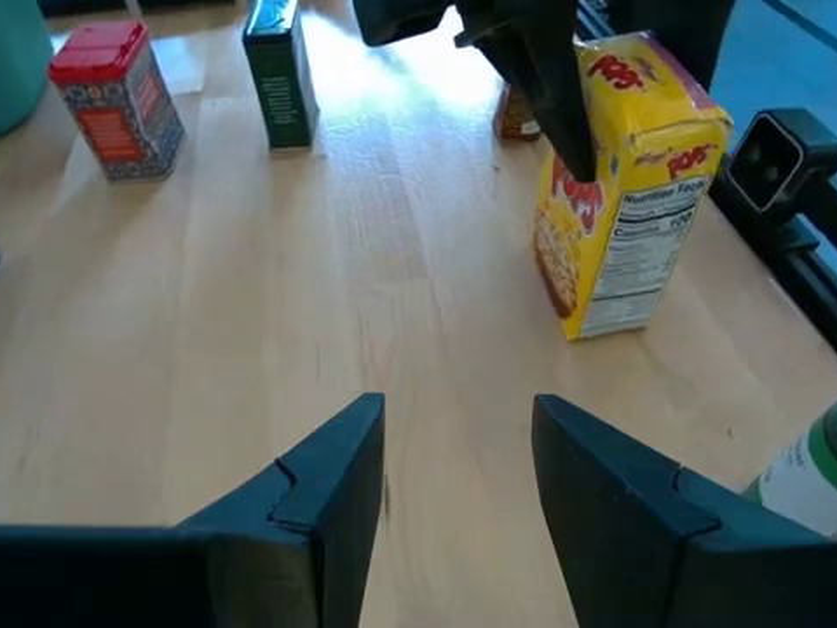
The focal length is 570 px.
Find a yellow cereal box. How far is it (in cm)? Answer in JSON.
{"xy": [614, 220], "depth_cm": 22.2}
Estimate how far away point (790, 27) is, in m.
2.20
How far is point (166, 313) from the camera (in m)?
0.31
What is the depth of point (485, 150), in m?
0.40
